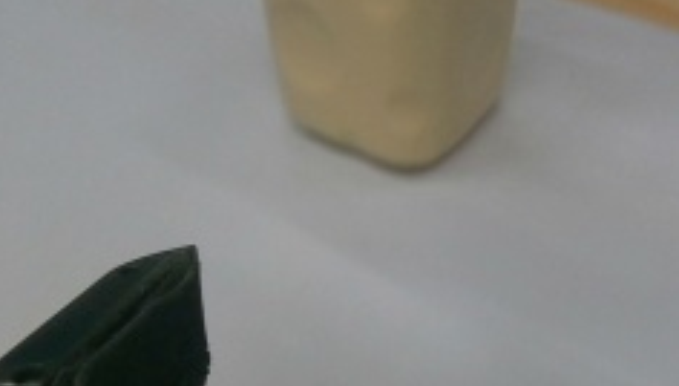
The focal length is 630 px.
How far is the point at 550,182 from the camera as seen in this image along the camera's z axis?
254mm

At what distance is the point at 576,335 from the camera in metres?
0.20

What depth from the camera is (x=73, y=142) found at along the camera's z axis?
297mm

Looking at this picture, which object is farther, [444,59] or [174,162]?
[174,162]

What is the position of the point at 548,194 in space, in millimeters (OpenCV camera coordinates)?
(85, 1, 249)

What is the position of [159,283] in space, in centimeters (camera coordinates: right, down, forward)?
(-2.3, 1.2, 8.3)

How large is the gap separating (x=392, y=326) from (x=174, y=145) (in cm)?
13.9

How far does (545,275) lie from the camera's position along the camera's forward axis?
0.720 feet

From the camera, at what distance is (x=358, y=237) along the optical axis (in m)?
0.24

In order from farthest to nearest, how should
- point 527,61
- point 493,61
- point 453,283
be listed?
point 527,61 → point 493,61 → point 453,283

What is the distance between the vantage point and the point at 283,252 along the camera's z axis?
0.24 meters

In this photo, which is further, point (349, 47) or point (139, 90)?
point (139, 90)

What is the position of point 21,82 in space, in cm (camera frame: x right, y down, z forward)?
(-15.8, -5.5, 33.7)

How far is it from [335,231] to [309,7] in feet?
0.27

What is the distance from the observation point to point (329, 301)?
0.22m

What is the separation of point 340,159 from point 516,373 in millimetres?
122

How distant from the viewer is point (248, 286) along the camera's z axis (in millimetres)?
228

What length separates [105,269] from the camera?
0.24 meters

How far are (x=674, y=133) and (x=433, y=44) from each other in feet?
0.43

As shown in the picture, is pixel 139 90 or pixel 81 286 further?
pixel 139 90

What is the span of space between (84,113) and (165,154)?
0.182 feet

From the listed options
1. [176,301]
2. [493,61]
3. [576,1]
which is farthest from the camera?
[576,1]

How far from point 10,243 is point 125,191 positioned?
46 millimetres
